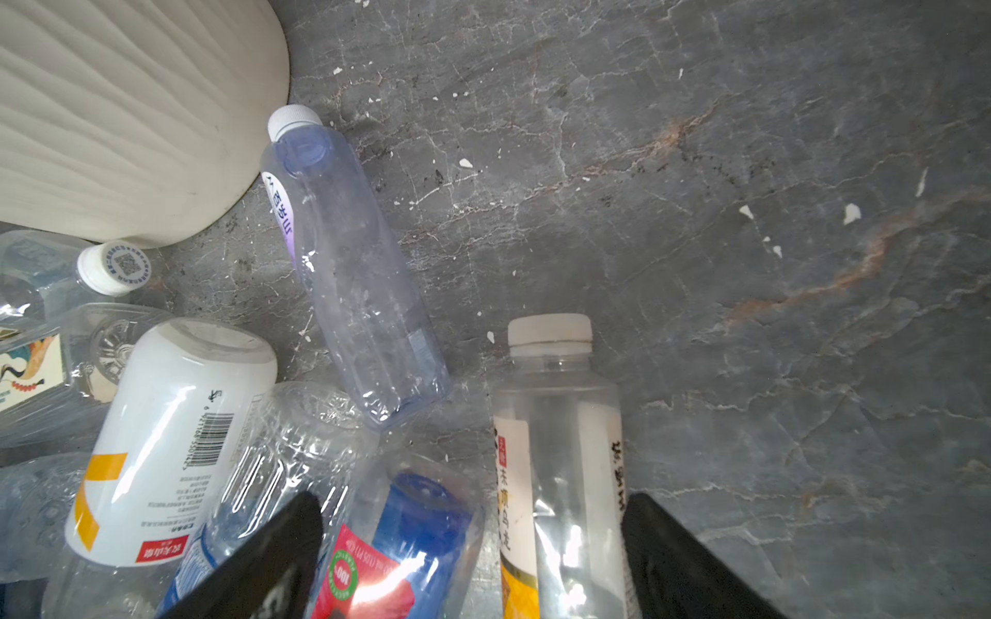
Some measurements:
If the red-and-blue labelled bottle at pixel [408, 540] were moved halfway toward the yellow-labelled bottle at pixel [558, 428], would it then be right of the yellow-labelled bottle at pixel [558, 428] in the camera's view?
[A] no
[B] yes
-> [A] no
To stop the red-and-blue labelled bottle at pixel [408, 540] from being pushed sideways into the yellow-labelled bottle at pixel [558, 428], which side of the red-and-blue labelled bottle at pixel [408, 540] should a stopper go on, left or right, as the camera sees it?
[A] left
[B] right
-> [B] right
After mirroring the image left-to-right, which would appear higher, the violet-labelled bottle at pixel [349, 257] or the red-and-blue labelled bottle at pixel [408, 540]?
[A] the violet-labelled bottle
[B] the red-and-blue labelled bottle
-> [A] the violet-labelled bottle
